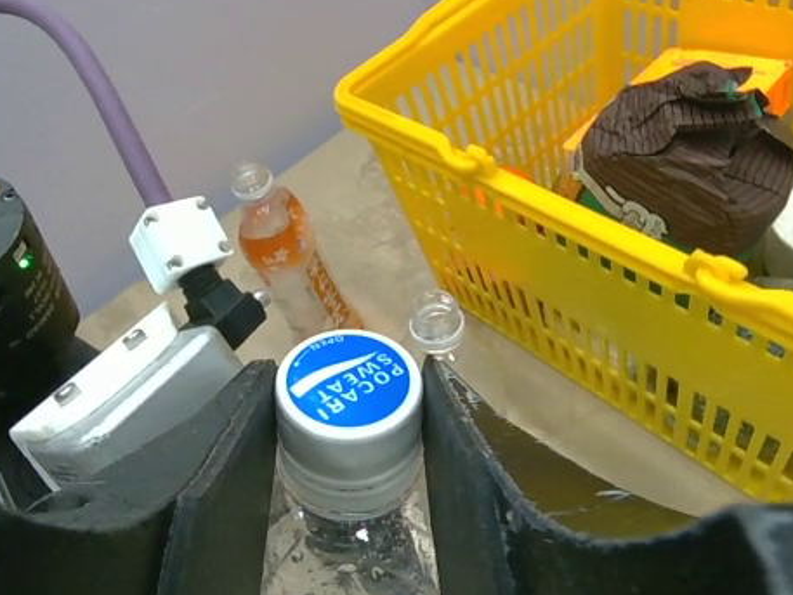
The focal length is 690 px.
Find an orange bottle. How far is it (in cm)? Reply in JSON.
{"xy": [276, 233], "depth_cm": 50.8}
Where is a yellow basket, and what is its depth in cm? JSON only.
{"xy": [762, 384], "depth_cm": 34.9}
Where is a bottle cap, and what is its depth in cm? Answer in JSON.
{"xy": [254, 181], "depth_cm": 49.6}
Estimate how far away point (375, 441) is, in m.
0.124
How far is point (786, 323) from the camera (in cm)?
28.4
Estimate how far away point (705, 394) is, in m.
0.401
